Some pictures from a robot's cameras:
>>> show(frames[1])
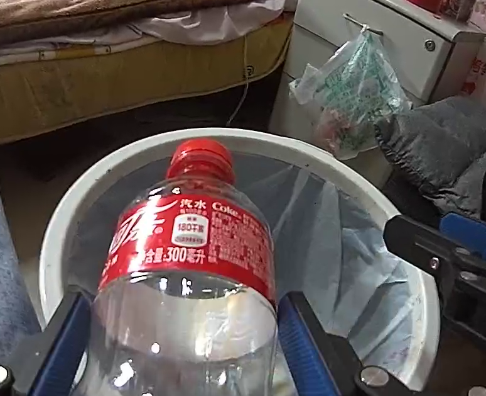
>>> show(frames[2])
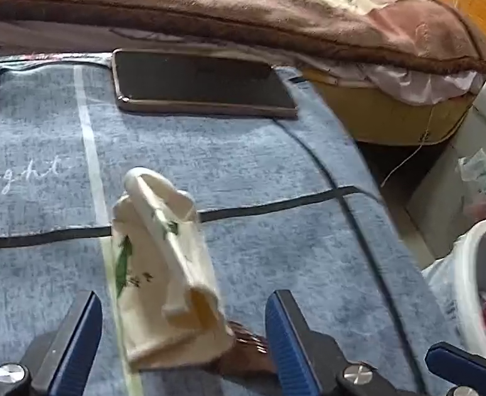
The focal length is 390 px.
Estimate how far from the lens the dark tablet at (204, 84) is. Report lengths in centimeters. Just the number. 31.3
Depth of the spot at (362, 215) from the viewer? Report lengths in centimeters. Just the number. 25.6
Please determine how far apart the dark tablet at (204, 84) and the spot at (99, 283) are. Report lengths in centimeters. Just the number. 19.5
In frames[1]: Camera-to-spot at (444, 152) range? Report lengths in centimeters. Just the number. 47.5
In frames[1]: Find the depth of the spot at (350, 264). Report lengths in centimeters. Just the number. 30.0
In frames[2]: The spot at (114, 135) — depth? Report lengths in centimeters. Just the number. 24.6
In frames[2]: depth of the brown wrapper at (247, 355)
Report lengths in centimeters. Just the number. 16.8
